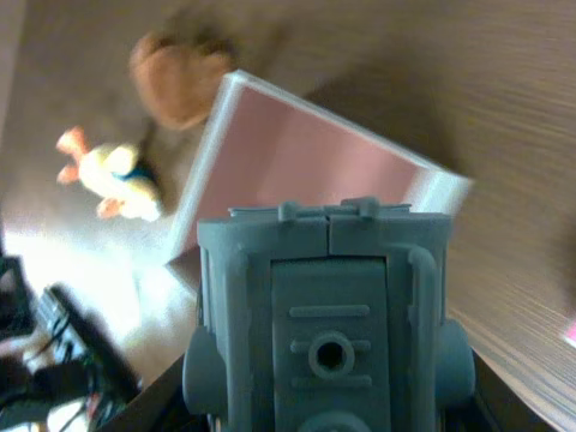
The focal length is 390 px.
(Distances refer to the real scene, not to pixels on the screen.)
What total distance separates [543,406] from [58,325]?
2.258ft

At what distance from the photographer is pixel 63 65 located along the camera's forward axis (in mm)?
717

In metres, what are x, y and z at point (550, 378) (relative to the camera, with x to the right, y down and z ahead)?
(0.186, 0.116, 0.264)

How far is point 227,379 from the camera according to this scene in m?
0.067

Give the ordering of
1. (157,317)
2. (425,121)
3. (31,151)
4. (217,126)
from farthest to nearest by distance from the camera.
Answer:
1. (31,151)
2. (157,317)
3. (217,126)
4. (425,121)

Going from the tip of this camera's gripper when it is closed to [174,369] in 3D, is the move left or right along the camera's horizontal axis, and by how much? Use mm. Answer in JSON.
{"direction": "left", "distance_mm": 27}

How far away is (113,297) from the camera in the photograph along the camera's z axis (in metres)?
0.606

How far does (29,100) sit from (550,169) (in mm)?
907

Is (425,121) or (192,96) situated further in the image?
(192,96)

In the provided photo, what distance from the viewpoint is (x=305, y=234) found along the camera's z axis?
6.0 centimetres

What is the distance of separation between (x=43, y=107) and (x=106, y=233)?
0.328 m

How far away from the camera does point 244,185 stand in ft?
1.327

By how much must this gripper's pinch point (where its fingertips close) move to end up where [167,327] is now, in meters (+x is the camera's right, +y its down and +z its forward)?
(-0.165, 0.113, 0.432)

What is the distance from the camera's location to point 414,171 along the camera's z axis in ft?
1.066

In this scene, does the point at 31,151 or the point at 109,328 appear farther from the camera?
the point at 31,151

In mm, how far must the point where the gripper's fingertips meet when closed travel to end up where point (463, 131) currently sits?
267

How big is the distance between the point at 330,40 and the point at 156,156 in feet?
0.955

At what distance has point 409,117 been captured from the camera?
1.077 ft

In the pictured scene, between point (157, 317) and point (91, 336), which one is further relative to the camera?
point (91, 336)

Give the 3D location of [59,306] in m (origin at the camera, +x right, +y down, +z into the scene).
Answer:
(-0.386, 0.154, 0.680)

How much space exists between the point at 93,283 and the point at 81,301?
5.1 cm

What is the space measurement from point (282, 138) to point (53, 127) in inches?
21.33

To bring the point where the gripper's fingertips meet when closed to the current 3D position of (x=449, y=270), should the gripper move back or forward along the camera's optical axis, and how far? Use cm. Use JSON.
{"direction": "forward", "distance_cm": 21.2}

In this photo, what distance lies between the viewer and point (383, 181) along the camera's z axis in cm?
34.2

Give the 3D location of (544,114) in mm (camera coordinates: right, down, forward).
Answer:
(185, -73, 268)

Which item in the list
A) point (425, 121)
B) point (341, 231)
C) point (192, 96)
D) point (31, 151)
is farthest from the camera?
point (31, 151)

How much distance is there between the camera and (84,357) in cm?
59.8
